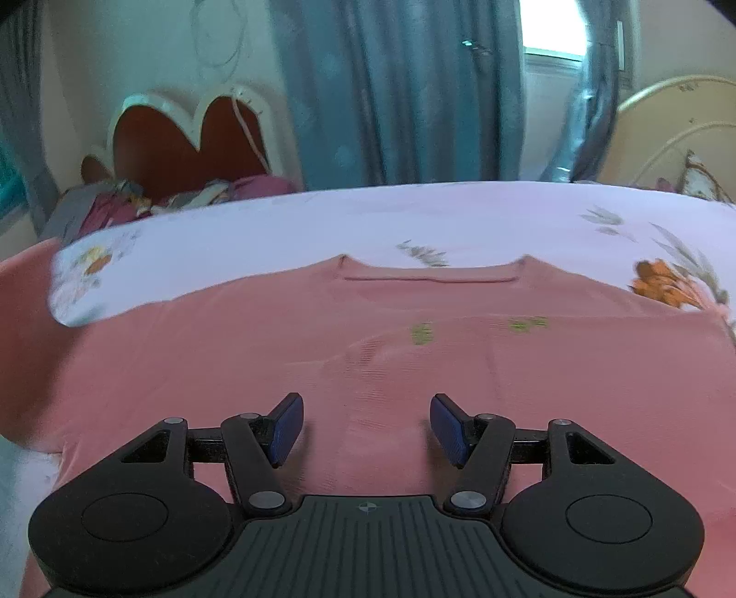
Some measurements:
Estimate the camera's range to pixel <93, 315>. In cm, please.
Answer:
33.2 cm.
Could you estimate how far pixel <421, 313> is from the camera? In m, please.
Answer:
0.255 m.
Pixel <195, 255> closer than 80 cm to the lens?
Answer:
Yes.
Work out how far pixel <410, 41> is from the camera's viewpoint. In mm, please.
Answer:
858 mm.
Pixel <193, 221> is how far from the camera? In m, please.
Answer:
0.484 m.
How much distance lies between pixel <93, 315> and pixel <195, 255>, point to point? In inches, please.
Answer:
6.4 in.
